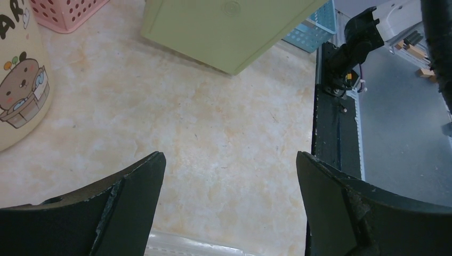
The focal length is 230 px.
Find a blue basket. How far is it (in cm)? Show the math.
Location: (316, 30)
Edges: (296, 46), (335, 14)
Span in pixels = √((335 − 296)² + (46 − 14)²) = 50 px
Physical span ≈ 12.7 cm
Depth = focal length × physical span ÷ span in pixels = 230 × 12.7 ÷ 50 = 58.4 cm
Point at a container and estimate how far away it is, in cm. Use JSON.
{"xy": [60, 14], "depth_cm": 35.8}
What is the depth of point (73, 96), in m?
0.343
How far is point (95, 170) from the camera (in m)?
0.311
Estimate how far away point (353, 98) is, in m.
0.594
